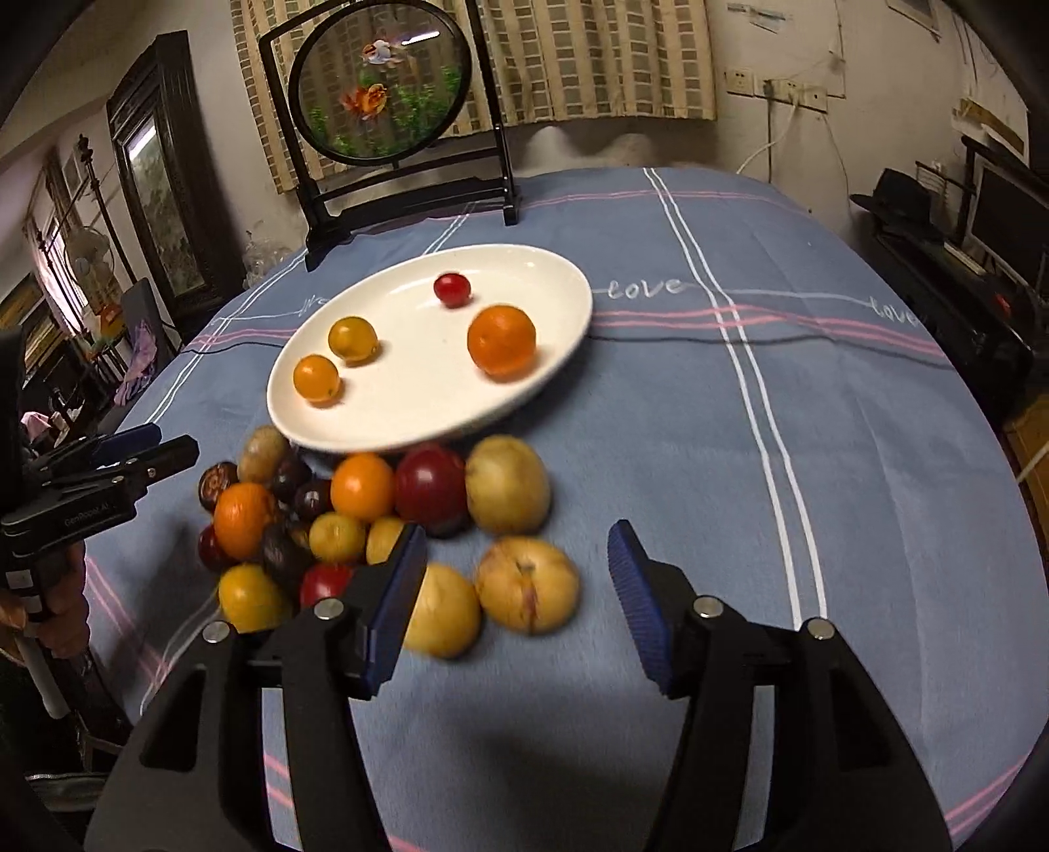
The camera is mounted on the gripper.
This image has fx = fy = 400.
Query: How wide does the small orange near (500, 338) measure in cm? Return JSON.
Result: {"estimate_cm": 4.2}
